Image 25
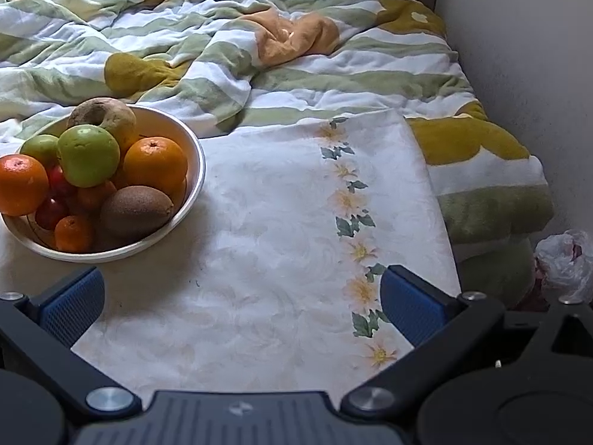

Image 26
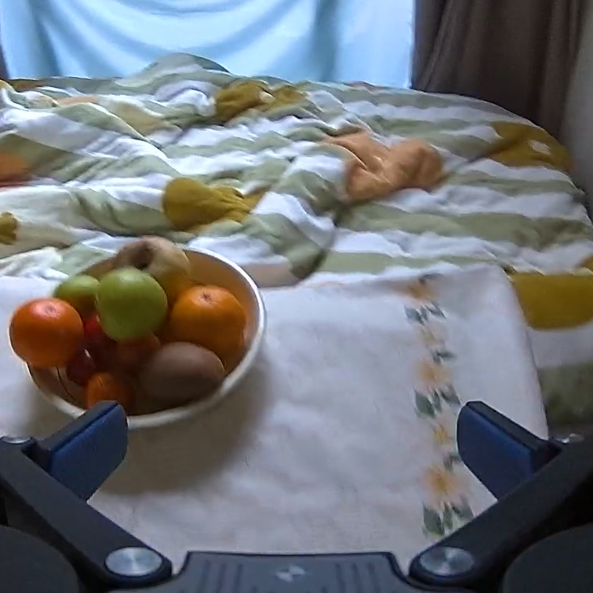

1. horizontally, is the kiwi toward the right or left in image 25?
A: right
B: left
B: left
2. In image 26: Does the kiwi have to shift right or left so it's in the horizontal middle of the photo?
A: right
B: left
A: right
